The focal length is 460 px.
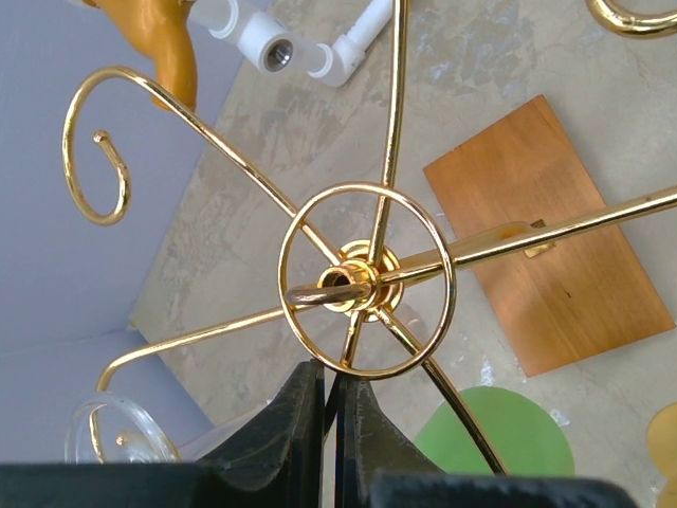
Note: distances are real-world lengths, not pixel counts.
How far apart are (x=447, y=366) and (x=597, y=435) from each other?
141 millimetres

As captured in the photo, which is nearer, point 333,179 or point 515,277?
point 515,277

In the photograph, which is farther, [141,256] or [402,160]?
[141,256]

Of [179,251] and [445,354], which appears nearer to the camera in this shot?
[445,354]

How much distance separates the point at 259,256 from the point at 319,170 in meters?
0.14

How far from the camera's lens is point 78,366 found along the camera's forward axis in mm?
604

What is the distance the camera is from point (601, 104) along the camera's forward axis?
0.36 metres

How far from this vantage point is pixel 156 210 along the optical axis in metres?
0.65

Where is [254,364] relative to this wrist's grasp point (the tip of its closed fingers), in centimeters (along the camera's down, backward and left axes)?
(11.7, -44.1, 10.5)

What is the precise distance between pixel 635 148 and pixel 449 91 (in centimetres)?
16.3

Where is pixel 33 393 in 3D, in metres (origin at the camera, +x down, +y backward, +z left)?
(0.166, -0.546, 0.364)

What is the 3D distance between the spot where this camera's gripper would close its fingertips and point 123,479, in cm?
11.8

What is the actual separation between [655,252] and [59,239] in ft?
2.12

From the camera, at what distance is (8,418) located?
20.13 inches

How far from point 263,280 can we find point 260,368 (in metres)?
0.12

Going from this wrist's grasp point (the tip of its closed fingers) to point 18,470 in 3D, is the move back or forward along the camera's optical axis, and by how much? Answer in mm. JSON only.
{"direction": "back", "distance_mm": 117}

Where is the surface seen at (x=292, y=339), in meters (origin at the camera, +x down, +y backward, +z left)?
(0.103, -0.551, 0.055)

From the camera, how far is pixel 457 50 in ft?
1.35

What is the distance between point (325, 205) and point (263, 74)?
17.1cm

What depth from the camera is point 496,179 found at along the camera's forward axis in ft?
1.28

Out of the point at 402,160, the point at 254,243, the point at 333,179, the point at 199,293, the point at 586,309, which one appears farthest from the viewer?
the point at 199,293

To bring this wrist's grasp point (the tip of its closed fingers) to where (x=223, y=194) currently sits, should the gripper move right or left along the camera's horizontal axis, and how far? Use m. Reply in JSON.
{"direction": "left", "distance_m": 0.141}

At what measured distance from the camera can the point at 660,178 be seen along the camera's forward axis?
13.61 inches

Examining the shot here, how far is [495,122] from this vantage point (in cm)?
38.7

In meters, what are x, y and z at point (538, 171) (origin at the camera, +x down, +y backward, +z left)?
(-0.068, -0.373, -0.166)

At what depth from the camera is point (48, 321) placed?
63.9cm

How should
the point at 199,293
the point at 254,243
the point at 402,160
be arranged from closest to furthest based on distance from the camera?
the point at 402,160, the point at 254,243, the point at 199,293
